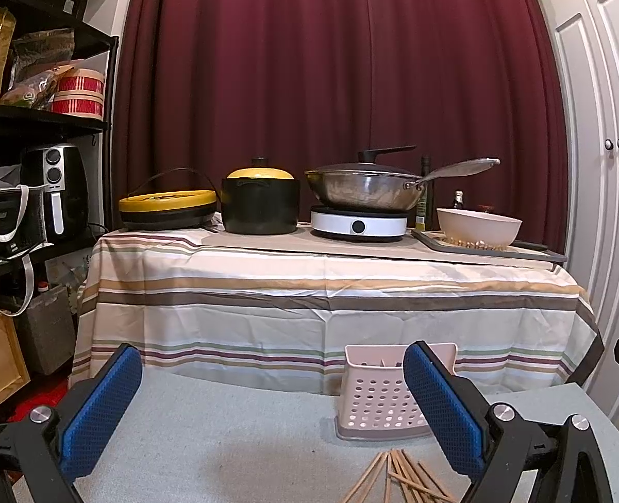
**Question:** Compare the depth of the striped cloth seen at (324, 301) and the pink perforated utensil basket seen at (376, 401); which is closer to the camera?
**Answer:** Pretty sure it's the pink perforated utensil basket.

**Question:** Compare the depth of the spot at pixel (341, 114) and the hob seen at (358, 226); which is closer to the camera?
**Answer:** Pretty sure it's the hob seen at (358, 226).

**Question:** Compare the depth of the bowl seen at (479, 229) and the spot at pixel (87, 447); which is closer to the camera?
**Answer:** Pretty sure it's the spot at pixel (87, 447).

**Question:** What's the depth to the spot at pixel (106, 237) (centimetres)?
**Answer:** Depth: 73.6 cm.

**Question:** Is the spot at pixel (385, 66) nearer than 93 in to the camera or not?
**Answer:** Yes.

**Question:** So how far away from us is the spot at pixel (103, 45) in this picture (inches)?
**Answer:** 31.8 in from the camera.

